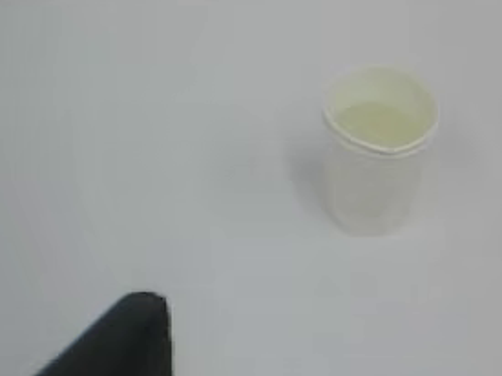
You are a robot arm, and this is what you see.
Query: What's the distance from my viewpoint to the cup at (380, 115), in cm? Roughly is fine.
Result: 55cm from the camera.
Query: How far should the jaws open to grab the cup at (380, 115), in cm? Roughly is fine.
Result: My estimate is 6cm.
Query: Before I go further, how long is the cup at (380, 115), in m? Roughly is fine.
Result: Best guess, 0.10m.
